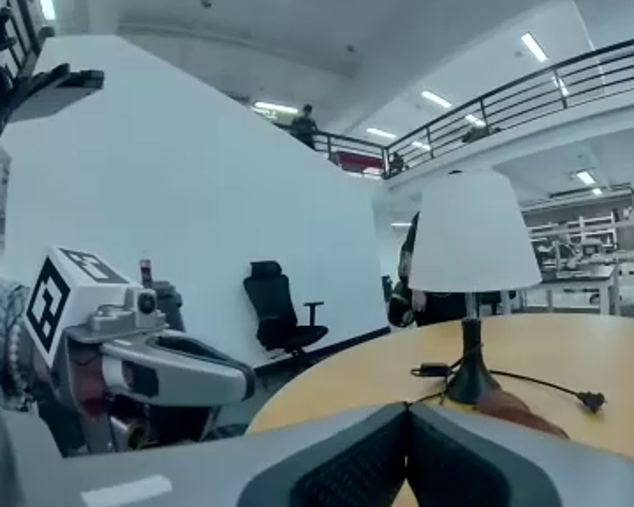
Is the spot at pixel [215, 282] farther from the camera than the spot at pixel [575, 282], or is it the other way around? spot at pixel [215, 282]
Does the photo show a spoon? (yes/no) no
